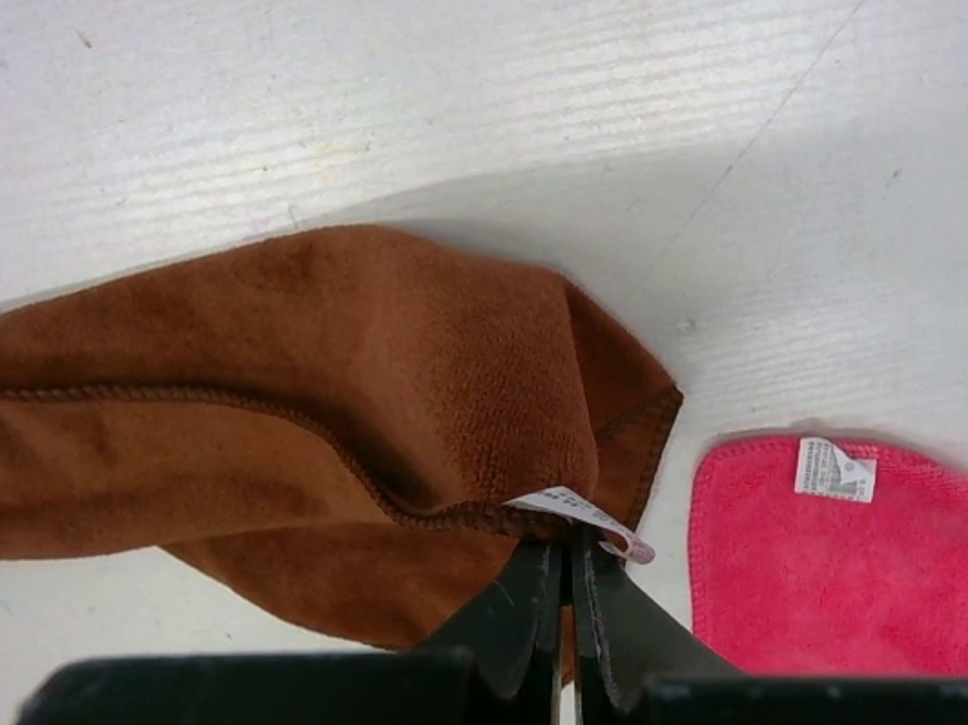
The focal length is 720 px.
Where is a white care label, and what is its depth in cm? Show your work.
Pixel: (828, 472)
Edge pixels: (799, 464), (873, 475)
Apparent size = sqrt((873 - 799)^2 + (475 - 464)^2) = 75 px
True size: about 2.3 cm
Distance from the camera = focal length * true size / apparent size = 720 * 2.3 / 75 = 22.1 cm
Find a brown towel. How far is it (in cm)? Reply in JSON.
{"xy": [310, 414], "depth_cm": 23.5}
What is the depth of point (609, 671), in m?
0.074
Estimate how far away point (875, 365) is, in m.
0.233
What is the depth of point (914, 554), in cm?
25.1
